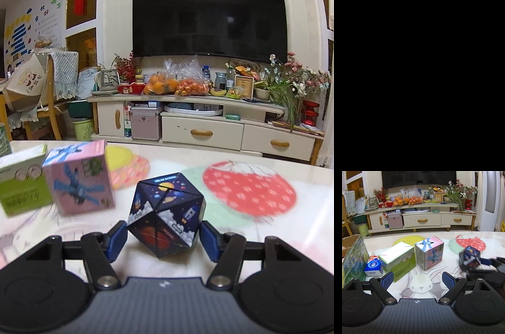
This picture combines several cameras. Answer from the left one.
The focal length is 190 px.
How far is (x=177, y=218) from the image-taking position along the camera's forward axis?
113 millimetres

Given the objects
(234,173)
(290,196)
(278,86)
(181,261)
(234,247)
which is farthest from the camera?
(278,86)

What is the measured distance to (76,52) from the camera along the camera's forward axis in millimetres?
1490

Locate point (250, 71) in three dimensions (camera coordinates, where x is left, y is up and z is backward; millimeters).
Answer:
(-614, 721, -1198)

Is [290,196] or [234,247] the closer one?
[234,247]

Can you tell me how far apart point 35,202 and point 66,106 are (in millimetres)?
1607

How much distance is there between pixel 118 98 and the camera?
127.4cm

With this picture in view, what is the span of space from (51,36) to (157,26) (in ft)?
4.145

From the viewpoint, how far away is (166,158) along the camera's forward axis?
1.077ft

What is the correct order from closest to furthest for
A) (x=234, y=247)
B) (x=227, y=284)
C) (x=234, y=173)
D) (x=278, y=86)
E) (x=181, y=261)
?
1. (x=227, y=284)
2. (x=234, y=247)
3. (x=181, y=261)
4. (x=234, y=173)
5. (x=278, y=86)

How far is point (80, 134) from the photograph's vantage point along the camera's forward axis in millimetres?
1556

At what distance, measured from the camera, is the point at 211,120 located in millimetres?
1175

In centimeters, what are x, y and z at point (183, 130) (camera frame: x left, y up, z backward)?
(-10.9, 24.1, -124.9)

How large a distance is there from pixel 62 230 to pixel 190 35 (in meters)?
1.486

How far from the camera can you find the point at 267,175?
10.60 inches

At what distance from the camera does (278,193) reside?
22.6 cm

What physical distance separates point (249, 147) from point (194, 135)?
1.240 ft

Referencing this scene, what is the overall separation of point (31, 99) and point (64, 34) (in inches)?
32.20

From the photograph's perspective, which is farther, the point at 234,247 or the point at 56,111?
the point at 56,111

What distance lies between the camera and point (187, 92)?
3.708ft

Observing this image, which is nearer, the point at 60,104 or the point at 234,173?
the point at 234,173

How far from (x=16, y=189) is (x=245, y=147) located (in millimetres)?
1240

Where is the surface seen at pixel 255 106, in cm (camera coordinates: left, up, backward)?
(-55.1, 39.1, -107.1)
